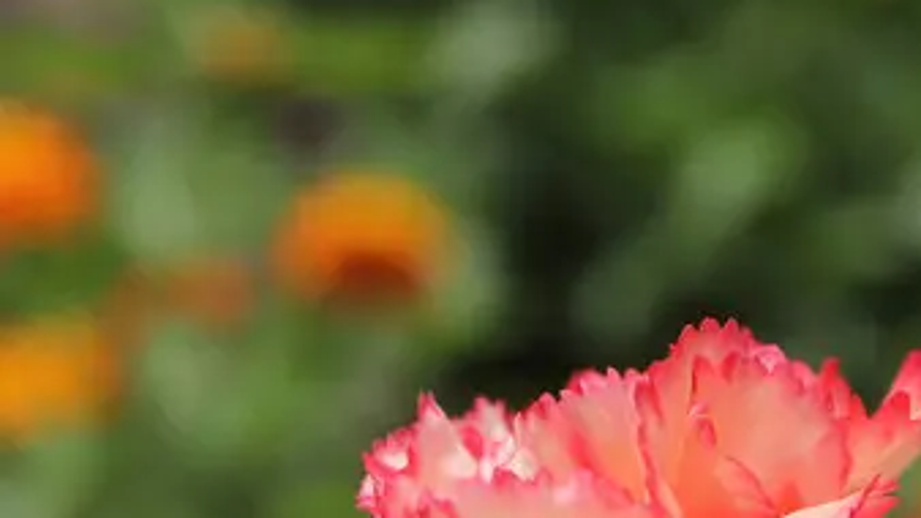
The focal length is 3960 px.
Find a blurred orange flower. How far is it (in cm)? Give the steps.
Location: (361, 241)
Edge pixels: (273, 249), (448, 230)
Apparent span = √((448 − 273)² + (249 − 230)²) = 176 px
Real span ≈ 3.7 cm
Depth = focal length × real span ÷ apparent span = 3960 × 3.7 ÷ 176 = 83.2 cm
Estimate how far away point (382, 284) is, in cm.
84.1
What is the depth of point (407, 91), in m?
0.983
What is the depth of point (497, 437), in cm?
26.9
